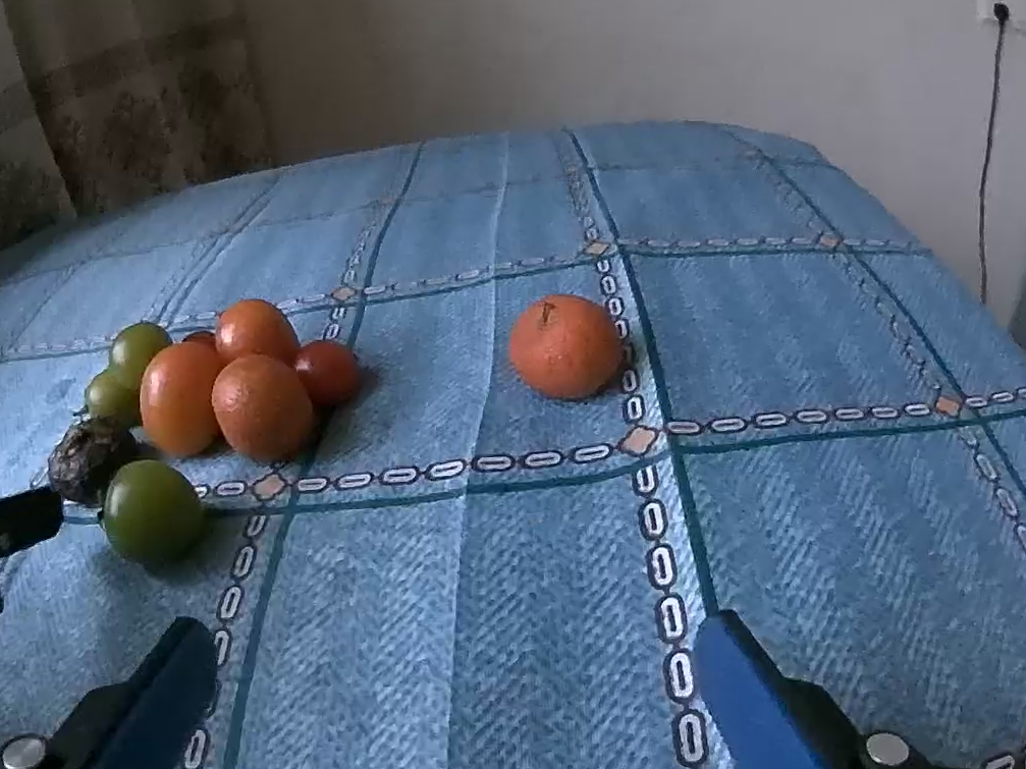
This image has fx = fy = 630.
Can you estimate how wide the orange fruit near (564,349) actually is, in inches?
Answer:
1.5 in
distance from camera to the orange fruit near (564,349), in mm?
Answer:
206 mm
